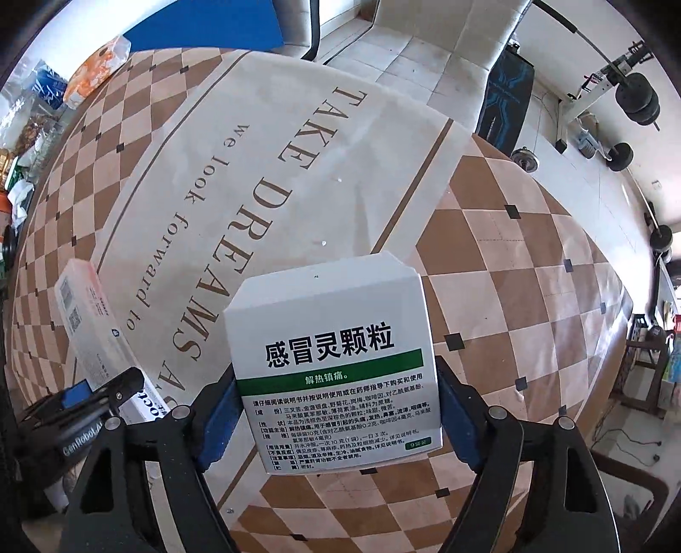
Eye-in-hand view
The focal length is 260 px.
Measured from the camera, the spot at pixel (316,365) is 93mm away.
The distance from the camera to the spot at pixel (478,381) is 199mm.
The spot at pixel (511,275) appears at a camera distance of 203mm.
